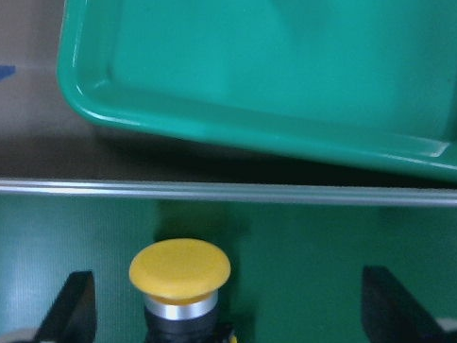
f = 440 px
From the tips of the fingers, how far is it to the teal tray at <357, 65>?
A. 27.9 cm
B. 15.0 cm

B.

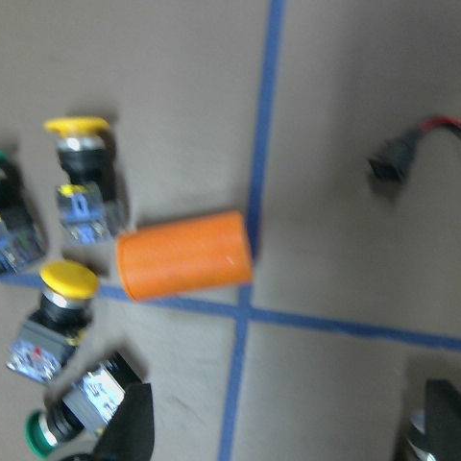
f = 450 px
From the tips of the fingers, how far is it to the plain orange cylinder at <200, 254>?
A. 6.2 cm
B. 28.3 cm
C. 13.3 cm
D. 2.9 cm

C.

